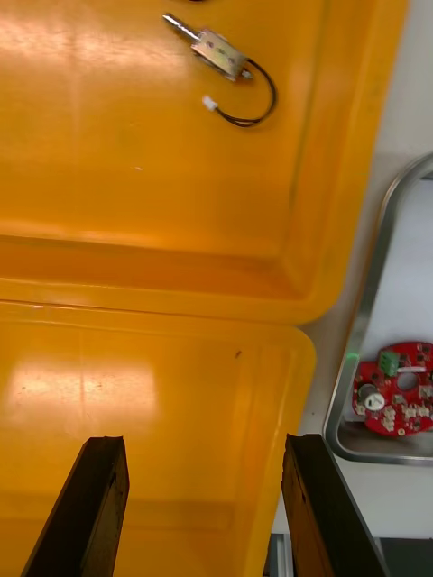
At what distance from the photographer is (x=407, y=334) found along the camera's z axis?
28.9cm

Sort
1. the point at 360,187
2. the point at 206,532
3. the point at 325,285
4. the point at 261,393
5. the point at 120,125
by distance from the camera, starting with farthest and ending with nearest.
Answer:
the point at 206,532
the point at 261,393
the point at 120,125
the point at 325,285
the point at 360,187

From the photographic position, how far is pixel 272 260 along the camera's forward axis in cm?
26.8

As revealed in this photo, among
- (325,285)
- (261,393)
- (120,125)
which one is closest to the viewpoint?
(325,285)

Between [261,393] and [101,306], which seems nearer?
[101,306]

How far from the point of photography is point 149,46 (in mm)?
219

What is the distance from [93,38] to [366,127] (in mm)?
172

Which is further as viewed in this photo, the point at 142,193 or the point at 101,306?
the point at 142,193

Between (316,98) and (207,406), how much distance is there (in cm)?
25.7

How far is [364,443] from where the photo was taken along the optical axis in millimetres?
310

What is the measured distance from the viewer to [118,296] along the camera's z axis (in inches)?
8.20

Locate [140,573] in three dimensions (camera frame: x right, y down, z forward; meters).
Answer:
(-0.067, 0.291, 0.346)

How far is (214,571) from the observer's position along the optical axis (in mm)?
342

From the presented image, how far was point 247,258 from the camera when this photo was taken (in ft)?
0.877

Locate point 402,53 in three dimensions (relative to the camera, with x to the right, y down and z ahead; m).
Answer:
(0.124, -0.144, 0.223)

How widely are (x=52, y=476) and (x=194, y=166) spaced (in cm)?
32.5

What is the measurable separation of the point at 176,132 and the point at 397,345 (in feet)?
0.792

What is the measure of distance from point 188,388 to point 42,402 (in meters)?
0.131

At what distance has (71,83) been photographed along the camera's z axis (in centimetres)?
22.5

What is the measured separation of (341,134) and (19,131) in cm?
20.4

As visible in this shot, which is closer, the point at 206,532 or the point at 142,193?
the point at 142,193

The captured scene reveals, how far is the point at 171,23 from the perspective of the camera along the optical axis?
21.3 centimetres

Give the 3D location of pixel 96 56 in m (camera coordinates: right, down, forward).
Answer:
(-0.070, -0.140, 0.220)
